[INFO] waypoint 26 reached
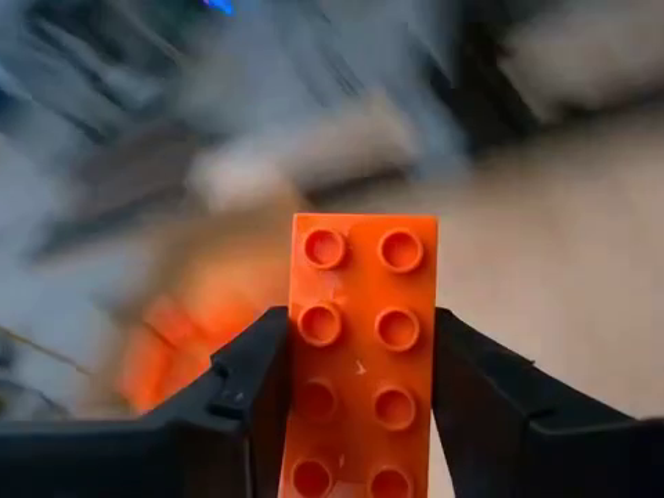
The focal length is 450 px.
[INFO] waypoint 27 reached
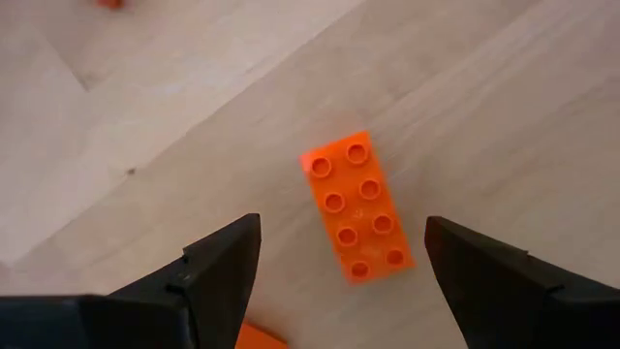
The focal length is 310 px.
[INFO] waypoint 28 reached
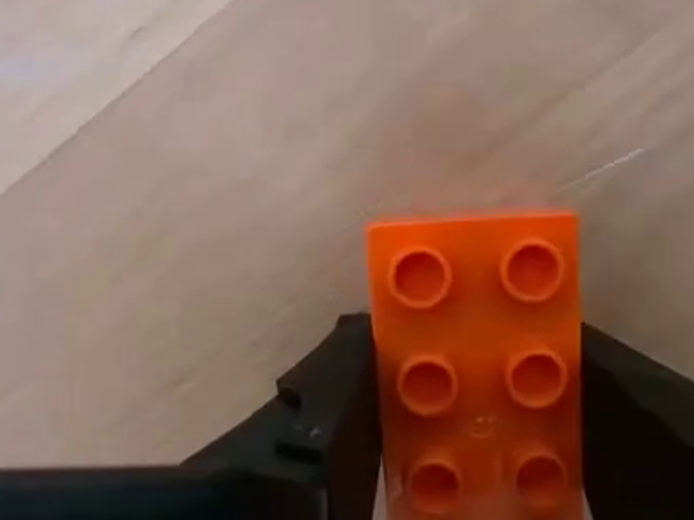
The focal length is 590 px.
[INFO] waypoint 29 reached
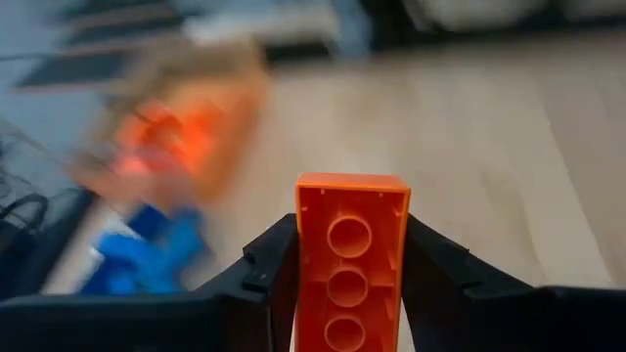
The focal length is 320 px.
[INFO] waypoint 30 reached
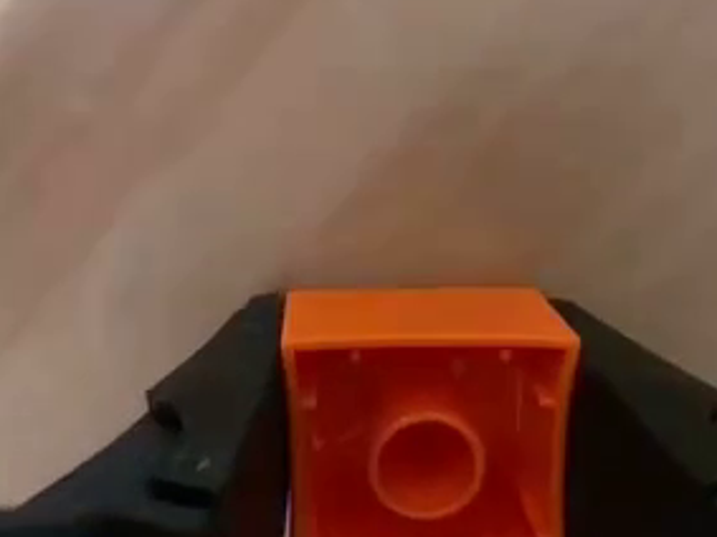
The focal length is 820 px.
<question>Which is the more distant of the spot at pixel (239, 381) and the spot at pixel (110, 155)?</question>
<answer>the spot at pixel (110, 155)</answer>
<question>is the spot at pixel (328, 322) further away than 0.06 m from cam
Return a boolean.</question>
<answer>true</answer>
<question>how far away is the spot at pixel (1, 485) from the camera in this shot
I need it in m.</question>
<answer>approximately 0.12 m</answer>
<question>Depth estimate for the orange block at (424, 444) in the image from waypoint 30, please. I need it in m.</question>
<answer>approximately 0.09 m</answer>
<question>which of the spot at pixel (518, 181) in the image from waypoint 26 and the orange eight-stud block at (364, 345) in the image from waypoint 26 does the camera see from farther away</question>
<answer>the spot at pixel (518, 181) in the image from waypoint 26</answer>
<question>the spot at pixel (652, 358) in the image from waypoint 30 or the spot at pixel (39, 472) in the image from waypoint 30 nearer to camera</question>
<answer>the spot at pixel (652, 358) in the image from waypoint 30</answer>
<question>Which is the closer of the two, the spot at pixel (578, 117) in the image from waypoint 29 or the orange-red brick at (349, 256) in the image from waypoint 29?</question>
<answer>the orange-red brick at (349, 256) in the image from waypoint 29</answer>
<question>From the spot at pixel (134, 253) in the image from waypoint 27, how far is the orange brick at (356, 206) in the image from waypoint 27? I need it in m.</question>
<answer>approximately 0.12 m</answer>
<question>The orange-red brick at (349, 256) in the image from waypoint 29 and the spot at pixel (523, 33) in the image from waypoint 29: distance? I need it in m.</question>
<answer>approximately 0.46 m</answer>
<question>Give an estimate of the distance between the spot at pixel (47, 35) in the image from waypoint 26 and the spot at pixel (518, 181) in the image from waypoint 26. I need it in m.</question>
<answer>approximately 4.13 m</answer>
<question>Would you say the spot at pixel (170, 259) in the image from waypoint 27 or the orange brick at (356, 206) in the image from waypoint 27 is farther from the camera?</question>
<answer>the spot at pixel (170, 259) in the image from waypoint 27</answer>
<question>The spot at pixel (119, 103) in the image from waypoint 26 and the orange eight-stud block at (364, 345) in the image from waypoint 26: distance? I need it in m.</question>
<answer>approximately 4.10 m</answer>
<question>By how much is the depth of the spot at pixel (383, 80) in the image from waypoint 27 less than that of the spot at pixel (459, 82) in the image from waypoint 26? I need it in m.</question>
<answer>0.22 m</answer>
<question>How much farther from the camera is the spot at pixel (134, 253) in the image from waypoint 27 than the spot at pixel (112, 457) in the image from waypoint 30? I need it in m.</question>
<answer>0.10 m</answer>
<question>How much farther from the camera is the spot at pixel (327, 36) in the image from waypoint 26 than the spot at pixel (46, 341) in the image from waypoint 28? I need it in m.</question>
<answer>2.50 m</answer>
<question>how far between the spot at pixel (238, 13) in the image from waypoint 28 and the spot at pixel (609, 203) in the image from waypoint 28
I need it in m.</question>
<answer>approximately 0.07 m</answer>
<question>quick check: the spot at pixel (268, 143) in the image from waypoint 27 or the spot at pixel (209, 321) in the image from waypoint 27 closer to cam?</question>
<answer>the spot at pixel (209, 321) in the image from waypoint 27</answer>
